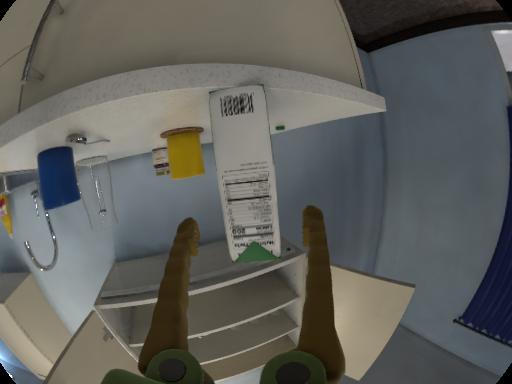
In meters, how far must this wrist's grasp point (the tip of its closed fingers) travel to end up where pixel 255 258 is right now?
0.056

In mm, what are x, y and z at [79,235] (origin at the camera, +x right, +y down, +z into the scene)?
(-805, 199, 556)

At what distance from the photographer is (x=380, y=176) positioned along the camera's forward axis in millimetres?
1332

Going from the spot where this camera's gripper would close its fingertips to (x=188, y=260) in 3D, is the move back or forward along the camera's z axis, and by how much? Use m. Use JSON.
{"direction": "back", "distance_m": 0.056}

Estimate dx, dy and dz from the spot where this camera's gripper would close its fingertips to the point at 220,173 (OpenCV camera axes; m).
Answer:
(-0.030, -0.048, 0.013)

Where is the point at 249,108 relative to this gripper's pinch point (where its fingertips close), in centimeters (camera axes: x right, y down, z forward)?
(-0.1, -11.2, -0.1)

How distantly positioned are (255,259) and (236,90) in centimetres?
18.3

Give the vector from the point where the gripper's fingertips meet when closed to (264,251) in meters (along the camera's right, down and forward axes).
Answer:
(0.015, 0.037, 0.029)

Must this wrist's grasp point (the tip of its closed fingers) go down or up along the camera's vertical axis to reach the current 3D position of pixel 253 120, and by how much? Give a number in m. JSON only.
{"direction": "up", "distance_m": 0.100}

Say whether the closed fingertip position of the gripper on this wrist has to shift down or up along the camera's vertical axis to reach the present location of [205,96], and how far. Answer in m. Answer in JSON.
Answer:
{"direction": "up", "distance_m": 0.135}

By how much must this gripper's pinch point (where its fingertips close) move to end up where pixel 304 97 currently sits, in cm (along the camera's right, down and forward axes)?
(7.2, -15.8, 5.3)

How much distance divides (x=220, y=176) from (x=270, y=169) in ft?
0.166

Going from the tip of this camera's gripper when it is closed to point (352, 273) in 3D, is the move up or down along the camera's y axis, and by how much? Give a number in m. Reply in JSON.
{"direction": "down", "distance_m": 0.228}

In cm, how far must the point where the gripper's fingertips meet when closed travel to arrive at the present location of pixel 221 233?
70.7

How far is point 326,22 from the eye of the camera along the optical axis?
0.247 m

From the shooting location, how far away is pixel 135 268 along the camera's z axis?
611mm

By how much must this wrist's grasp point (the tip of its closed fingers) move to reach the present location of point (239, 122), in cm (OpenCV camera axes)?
(-1.0, -9.8, 0.1)

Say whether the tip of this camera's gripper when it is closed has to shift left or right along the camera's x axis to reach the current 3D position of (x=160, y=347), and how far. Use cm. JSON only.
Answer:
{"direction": "left", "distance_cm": 2.7}

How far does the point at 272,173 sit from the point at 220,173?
5.2cm

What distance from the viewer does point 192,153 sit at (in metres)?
0.360
